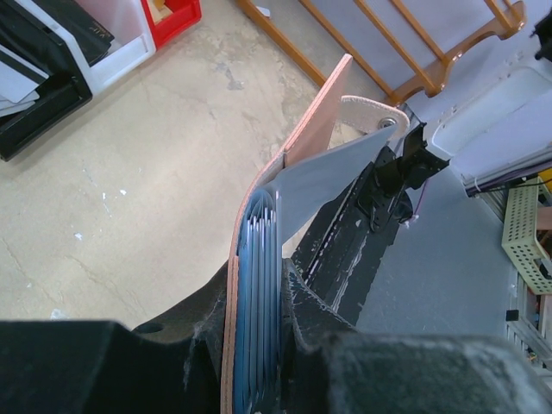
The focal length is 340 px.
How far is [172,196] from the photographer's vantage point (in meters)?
0.44

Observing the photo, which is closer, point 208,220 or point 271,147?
point 208,220

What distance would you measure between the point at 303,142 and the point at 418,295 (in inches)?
23.75

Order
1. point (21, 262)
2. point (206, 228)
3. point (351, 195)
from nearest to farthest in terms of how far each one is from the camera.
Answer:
point (21, 262) → point (206, 228) → point (351, 195)

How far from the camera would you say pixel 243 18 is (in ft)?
2.07

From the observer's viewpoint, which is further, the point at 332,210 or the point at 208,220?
the point at 332,210

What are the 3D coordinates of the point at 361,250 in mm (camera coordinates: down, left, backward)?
(72, -144, -593)

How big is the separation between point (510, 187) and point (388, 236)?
2.190ft

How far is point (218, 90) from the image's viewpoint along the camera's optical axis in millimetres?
538

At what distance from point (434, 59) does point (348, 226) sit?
0.42 m

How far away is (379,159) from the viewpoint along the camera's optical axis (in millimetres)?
702

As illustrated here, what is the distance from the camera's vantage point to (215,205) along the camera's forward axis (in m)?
0.47

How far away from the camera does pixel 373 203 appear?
0.65 metres

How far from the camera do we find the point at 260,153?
0.55m

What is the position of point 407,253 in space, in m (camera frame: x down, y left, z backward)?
(0.086, -0.254, -0.668)

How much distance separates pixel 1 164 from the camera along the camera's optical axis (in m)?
0.34

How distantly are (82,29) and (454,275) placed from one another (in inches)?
31.59

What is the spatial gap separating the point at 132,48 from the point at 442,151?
0.48 m

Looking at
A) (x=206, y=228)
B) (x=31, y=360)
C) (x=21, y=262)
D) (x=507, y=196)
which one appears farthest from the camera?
(x=507, y=196)

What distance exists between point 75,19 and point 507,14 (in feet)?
2.19

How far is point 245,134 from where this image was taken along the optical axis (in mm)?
541

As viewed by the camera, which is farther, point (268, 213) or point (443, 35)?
point (443, 35)

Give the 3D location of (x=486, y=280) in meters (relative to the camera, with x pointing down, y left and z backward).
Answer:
(0.172, -0.504, -0.810)
